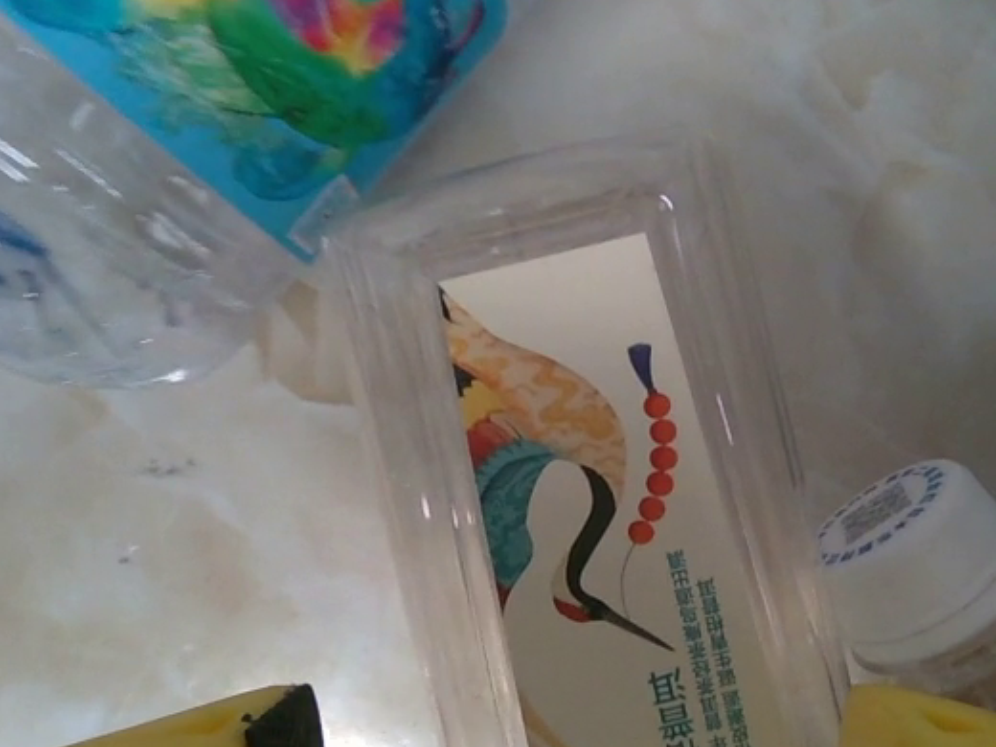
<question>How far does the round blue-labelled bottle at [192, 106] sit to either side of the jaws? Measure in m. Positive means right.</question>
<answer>-0.045</answer>
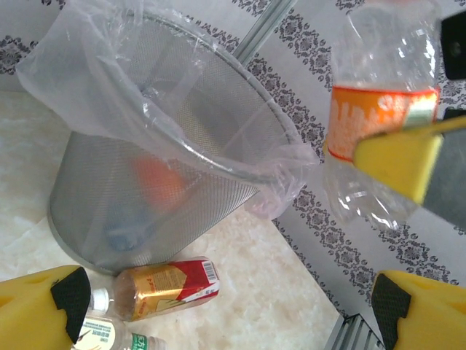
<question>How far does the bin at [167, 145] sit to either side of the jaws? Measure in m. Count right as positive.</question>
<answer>-0.050</answer>
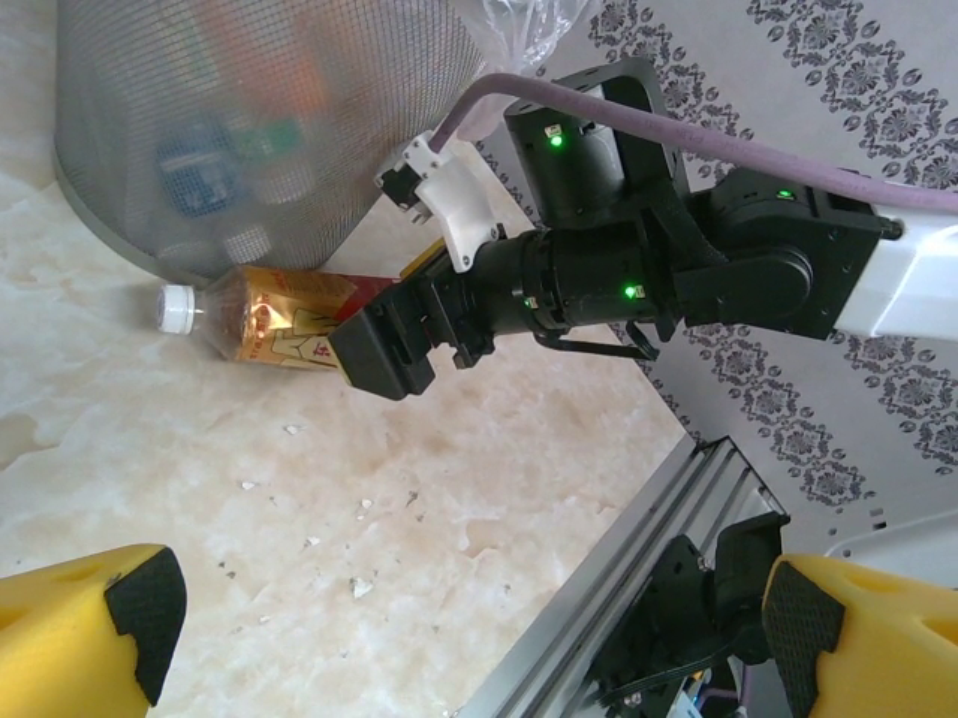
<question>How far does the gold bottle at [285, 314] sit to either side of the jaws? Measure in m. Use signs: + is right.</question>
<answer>-0.120</answer>
